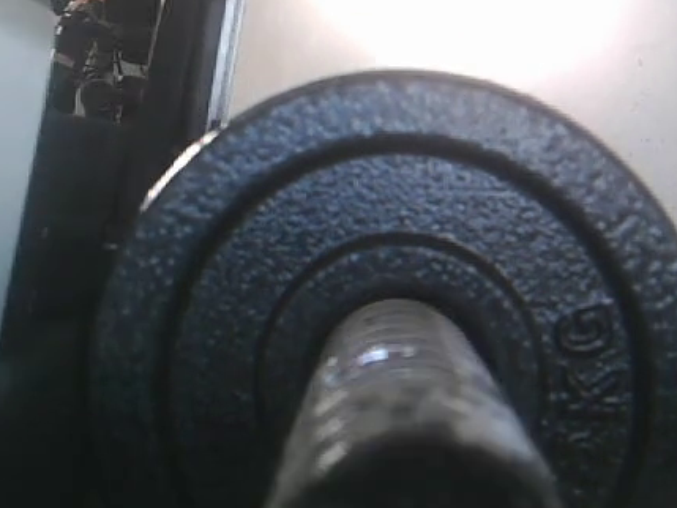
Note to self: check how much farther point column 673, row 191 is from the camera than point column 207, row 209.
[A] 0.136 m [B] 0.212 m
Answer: [A] 0.136 m
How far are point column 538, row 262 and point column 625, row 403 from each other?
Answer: 0.020 m
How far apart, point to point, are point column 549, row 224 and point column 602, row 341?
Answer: 0.016 m
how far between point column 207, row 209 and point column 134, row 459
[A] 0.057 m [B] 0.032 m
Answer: [B] 0.032 m
